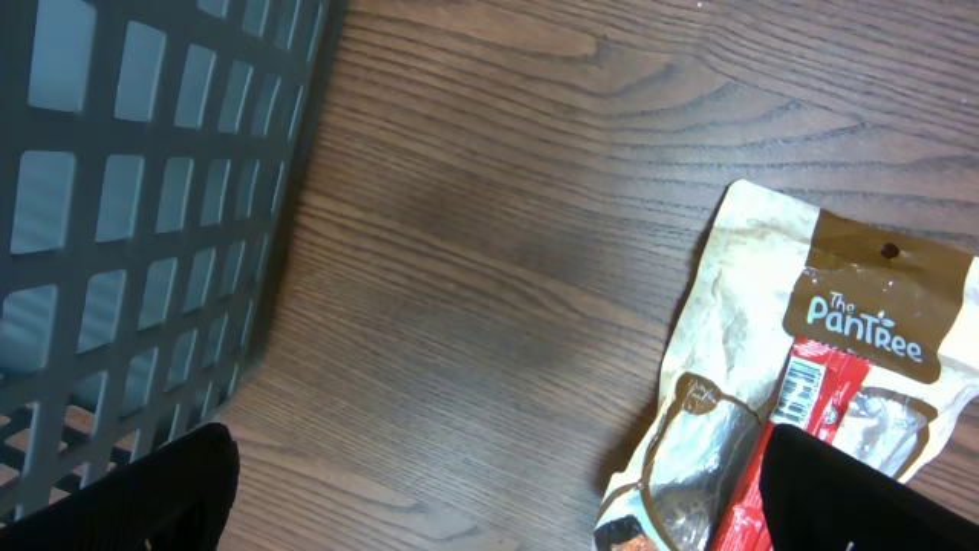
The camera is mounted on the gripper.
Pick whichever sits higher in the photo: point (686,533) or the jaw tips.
the jaw tips

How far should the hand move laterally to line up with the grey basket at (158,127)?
0.097 metres to the left

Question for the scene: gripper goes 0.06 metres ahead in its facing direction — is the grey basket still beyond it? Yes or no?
yes

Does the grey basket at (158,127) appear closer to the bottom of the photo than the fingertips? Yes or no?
no

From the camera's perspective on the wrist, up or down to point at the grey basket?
up

